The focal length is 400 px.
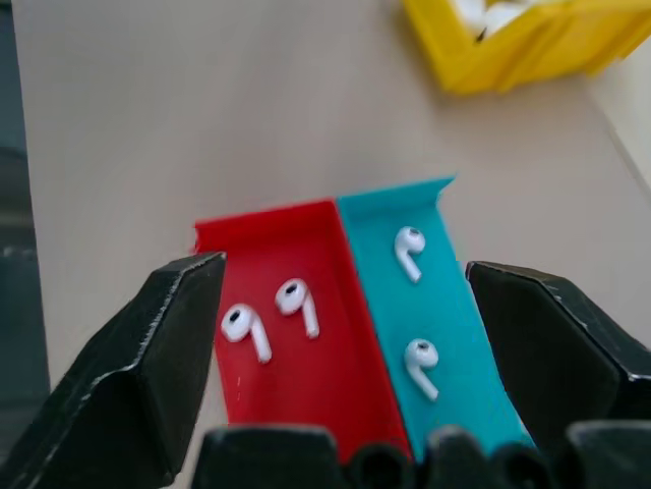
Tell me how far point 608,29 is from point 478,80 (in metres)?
0.09

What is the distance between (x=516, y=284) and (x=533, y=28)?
205 millimetres

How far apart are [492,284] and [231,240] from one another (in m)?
0.14

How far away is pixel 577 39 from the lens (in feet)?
0.83

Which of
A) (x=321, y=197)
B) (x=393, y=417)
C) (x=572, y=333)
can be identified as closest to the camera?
(x=572, y=333)

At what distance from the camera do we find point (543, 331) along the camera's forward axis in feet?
0.24

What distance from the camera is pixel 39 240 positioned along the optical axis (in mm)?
198

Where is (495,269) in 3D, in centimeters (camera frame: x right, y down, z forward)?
(3.8, 0.6, 9.1)

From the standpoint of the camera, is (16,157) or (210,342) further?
(16,157)

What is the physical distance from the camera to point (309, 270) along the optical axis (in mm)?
214

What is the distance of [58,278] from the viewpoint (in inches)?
7.62

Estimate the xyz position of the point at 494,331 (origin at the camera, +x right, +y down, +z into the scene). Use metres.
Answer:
(0.038, 0.020, 0.091)

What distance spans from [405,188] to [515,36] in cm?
10.8

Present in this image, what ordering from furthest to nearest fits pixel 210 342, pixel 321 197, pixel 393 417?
pixel 321 197 → pixel 393 417 → pixel 210 342

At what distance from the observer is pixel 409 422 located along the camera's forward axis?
0.19m

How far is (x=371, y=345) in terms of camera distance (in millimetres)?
189

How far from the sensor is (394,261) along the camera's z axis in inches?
8.84

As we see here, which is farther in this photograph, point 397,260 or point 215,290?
point 397,260

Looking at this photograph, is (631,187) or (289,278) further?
(631,187)

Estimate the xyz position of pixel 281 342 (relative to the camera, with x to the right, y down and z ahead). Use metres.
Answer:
(-0.022, 0.050, 0.199)

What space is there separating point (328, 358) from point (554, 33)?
0.23 metres

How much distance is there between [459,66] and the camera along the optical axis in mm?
244

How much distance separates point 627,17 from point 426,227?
0.18m
